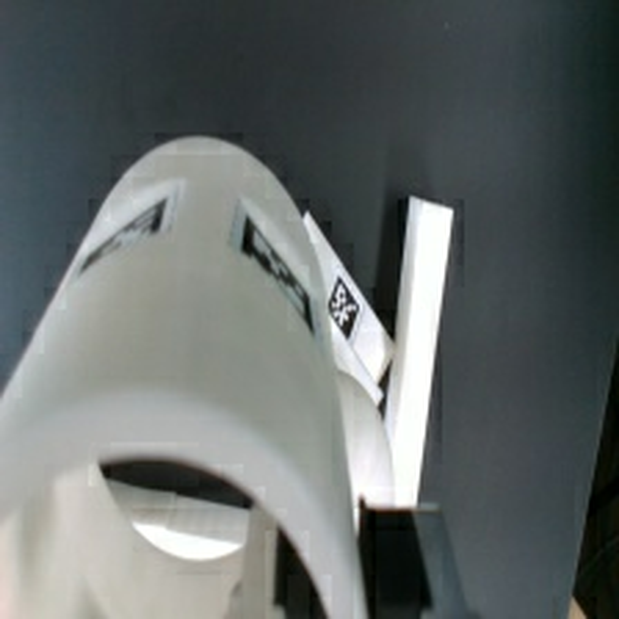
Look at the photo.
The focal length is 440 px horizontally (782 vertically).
which is deeper the point at column 316, row 98 or the point at column 496, row 565
Tell me briefly.
=> That would be the point at column 496, row 565.
